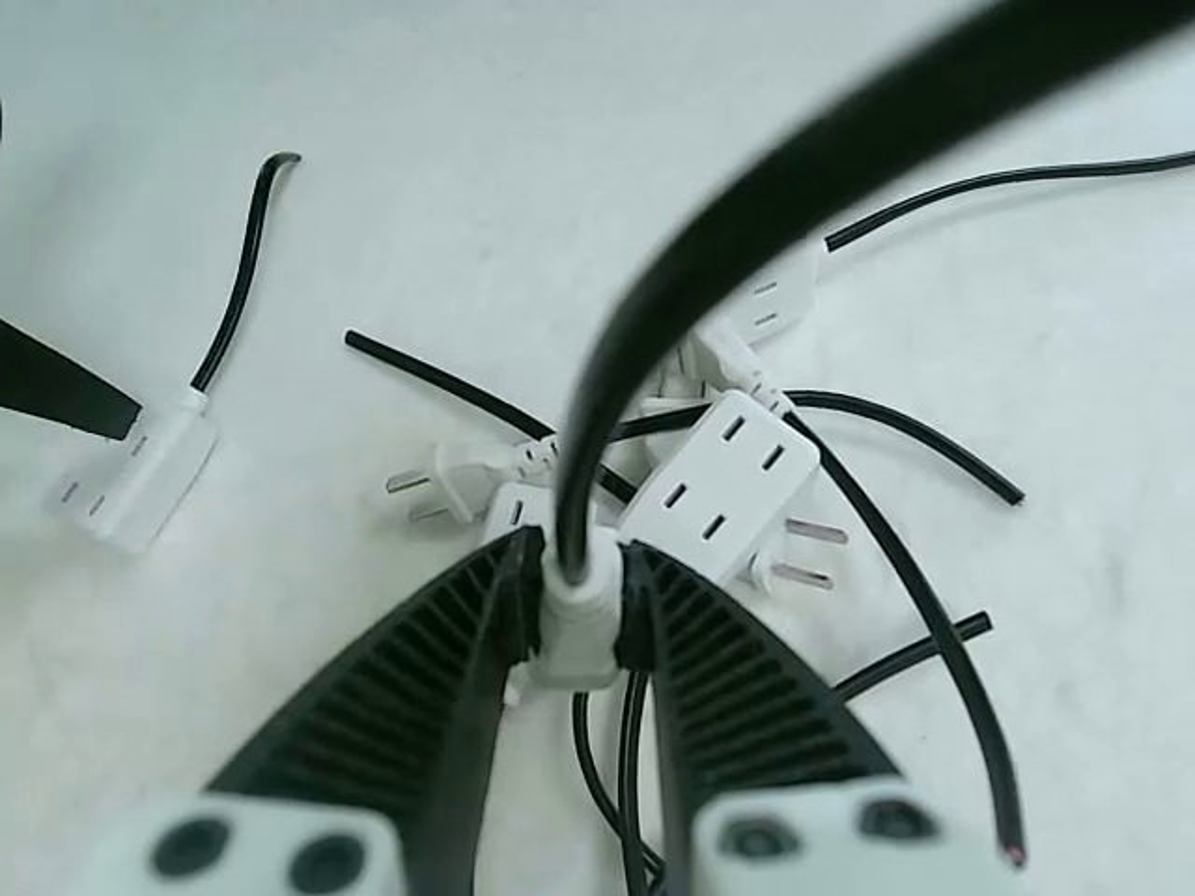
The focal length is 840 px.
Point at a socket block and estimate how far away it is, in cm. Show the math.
Location: (719, 482)
Endpoints: (673, 453), (772, 530)
Size in pixels = sqrt((772 - 673)^2 + (530 - 453)^2) = 125 px
Actual size ≈ 2.9 cm
Depth = focal length * actual size / size in pixels = 840 * 2.9 / 125 = 19.5 cm
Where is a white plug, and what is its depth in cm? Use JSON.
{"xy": [570, 626], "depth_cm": 12.2}
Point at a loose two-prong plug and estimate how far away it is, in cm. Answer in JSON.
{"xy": [450, 490], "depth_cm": 23.6}
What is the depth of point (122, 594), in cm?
25.9
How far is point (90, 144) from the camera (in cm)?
36.6
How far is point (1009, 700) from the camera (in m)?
0.200
